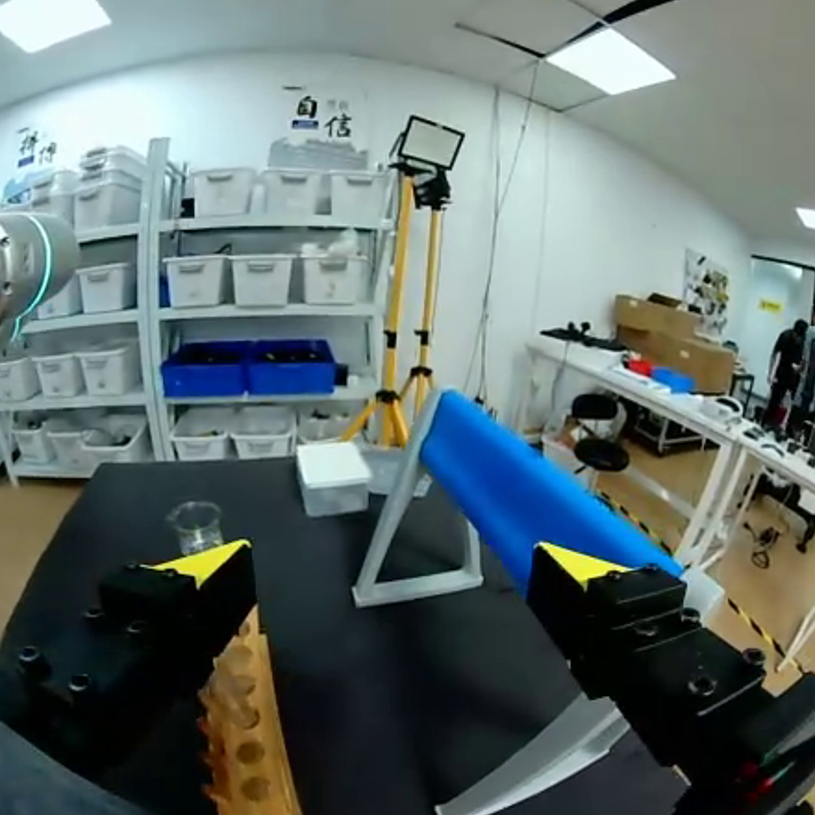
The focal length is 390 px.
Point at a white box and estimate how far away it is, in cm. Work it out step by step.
Position in the image: (336, 475)
Opposite edges: (298, 482), (372, 471)
Size in the image = sqrt((372 - 298)**2 + (482 - 471)**2) = 75 px
True size ~ 11.5 cm
Distance = focal length * true size / size in the image = 390 * 11.5 / 75 = 59.8 cm
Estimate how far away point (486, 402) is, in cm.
280.7
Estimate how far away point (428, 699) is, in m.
0.30
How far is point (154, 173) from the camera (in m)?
1.29
